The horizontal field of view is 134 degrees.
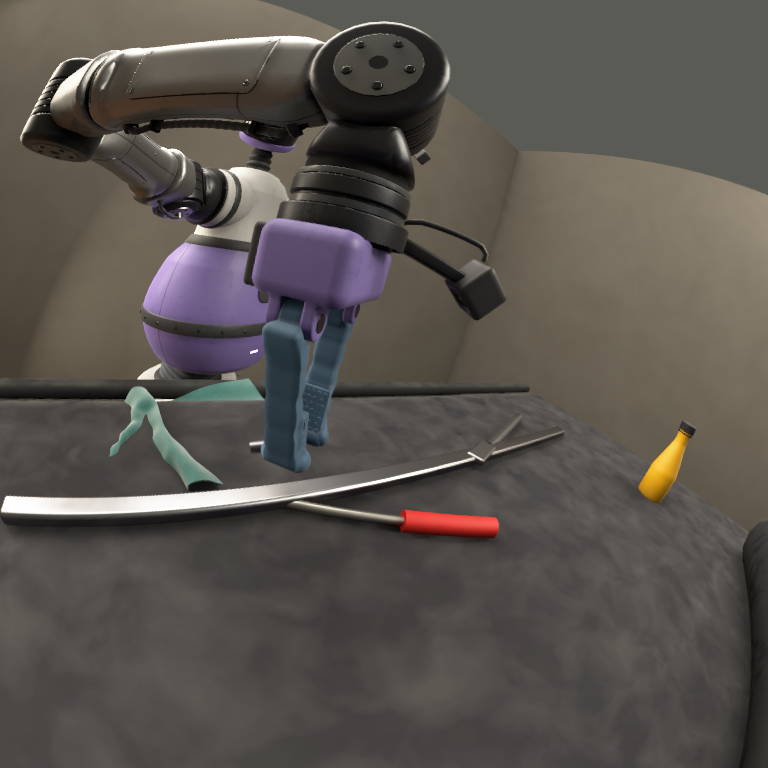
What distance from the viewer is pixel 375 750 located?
7.8 centimetres

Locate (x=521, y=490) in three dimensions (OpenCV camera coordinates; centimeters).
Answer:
(15.0, 11.6, 32.3)

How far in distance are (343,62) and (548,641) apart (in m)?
0.34

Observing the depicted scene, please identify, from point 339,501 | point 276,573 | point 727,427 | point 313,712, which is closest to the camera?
point 313,712

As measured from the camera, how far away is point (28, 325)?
3.401 ft

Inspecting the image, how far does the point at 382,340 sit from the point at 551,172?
2.17 meters

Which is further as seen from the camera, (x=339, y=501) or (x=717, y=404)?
(x=717, y=404)

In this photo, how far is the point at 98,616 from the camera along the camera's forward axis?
88 mm

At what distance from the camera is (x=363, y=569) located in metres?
0.19

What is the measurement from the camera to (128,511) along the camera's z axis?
0.15m

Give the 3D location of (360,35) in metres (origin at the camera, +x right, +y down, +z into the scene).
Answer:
(-0.011, -0.166, 0.092)

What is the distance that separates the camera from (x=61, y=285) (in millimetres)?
1106

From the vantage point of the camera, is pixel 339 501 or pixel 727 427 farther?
pixel 727 427

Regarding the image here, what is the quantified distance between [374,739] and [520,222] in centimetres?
318.4

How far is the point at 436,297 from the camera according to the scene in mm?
2687

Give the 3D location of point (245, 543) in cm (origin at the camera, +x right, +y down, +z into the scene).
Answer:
(-8.7, 10.1, 17.7)

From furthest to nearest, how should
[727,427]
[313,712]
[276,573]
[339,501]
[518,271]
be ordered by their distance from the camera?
[518,271]
[727,427]
[339,501]
[276,573]
[313,712]

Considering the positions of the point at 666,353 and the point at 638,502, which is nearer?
the point at 638,502

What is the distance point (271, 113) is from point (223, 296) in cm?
56.3

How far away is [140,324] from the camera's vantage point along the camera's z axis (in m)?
1.50

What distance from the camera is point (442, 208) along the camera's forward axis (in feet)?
7.57

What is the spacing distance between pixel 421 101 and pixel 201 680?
27.8cm

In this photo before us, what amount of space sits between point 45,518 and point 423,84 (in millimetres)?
307
